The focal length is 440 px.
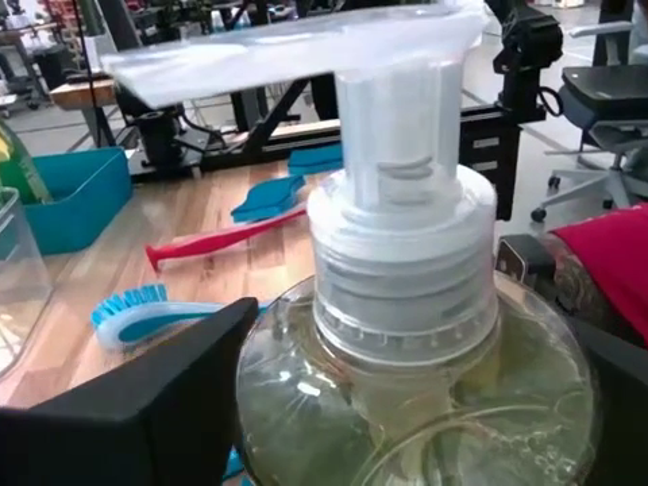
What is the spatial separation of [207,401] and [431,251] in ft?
0.15

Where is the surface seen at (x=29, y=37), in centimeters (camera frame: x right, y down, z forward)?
(-286.7, -200.9, 447.0)

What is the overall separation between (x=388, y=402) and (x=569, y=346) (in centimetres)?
3.7

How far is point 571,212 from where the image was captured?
7.241 ft

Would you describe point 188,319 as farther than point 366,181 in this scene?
Yes

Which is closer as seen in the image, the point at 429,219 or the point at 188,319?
the point at 429,219

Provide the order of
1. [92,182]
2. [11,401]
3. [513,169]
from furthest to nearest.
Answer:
1. [513,169]
2. [92,182]
3. [11,401]

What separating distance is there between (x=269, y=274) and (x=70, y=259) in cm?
26.4

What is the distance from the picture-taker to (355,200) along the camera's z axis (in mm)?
72

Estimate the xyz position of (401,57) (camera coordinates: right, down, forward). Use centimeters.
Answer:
(1.1, -2.6, 6.1)

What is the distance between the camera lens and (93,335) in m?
0.43

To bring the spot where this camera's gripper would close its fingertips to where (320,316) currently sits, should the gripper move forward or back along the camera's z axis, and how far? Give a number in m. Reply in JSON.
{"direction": "back", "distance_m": 0.028}

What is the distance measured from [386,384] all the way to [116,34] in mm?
764

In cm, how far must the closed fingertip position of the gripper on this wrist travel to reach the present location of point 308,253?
41.5

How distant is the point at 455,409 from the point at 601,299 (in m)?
0.57

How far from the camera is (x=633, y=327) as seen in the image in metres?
0.52

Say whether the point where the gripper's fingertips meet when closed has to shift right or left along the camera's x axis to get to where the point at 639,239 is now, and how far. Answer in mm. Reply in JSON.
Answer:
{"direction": "right", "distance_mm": 390}

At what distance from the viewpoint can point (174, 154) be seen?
0.74m

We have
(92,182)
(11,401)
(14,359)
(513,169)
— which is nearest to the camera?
(11,401)

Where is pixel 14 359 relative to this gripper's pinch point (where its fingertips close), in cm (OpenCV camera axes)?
(-29.5, 8.5, 30.0)

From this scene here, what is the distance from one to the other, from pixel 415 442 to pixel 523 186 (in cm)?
273.0

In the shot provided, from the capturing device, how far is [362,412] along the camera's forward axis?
0.234 ft

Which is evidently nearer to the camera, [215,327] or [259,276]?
[215,327]

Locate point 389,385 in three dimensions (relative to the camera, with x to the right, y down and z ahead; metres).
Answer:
(0.011, 0.024, 0.072)

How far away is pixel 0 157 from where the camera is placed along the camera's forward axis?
0.58 meters

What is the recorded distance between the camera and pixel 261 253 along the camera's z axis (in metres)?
0.54

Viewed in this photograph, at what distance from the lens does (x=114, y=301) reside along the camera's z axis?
39.9 centimetres
